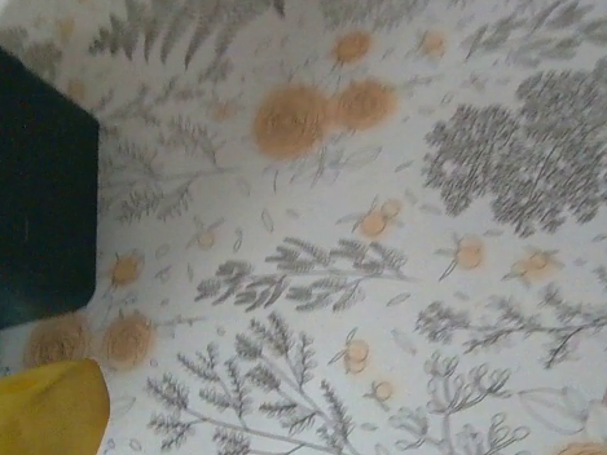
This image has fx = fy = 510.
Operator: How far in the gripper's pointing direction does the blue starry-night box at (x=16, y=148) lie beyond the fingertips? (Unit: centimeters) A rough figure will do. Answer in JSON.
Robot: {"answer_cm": 15}
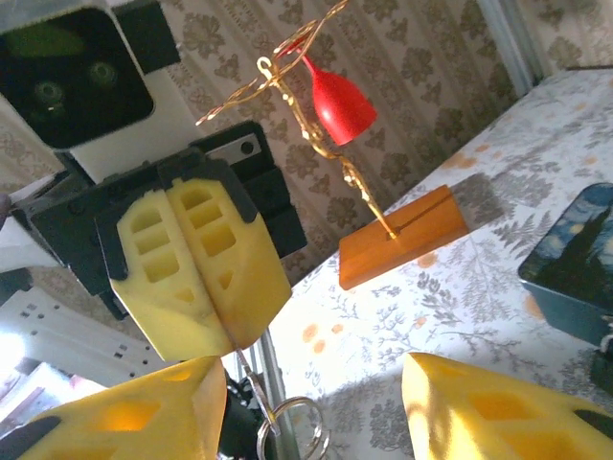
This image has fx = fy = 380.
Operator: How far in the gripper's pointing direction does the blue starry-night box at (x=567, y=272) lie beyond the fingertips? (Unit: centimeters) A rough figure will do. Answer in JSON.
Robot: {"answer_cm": 20}
